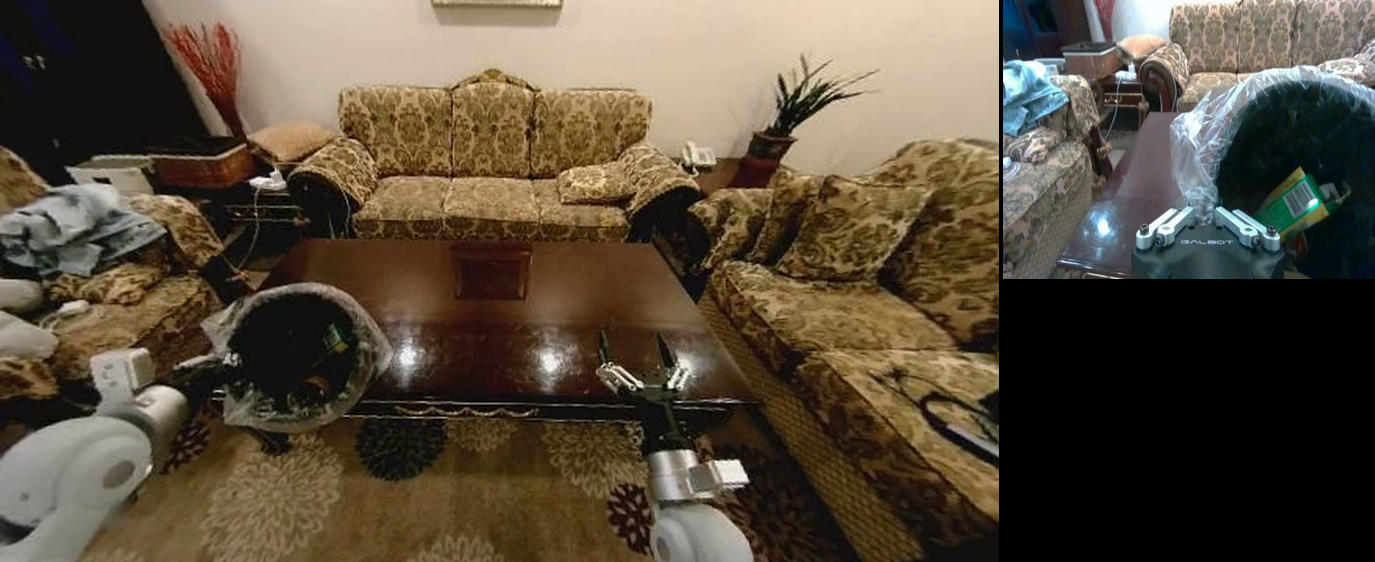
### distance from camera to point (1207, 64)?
Around 208 cm

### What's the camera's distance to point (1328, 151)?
Around 29 cm

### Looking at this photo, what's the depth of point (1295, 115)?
Around 27 cm

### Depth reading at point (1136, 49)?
Around 200 cm

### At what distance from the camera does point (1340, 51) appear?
Around 184 cm

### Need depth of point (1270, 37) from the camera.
Around 194 cm

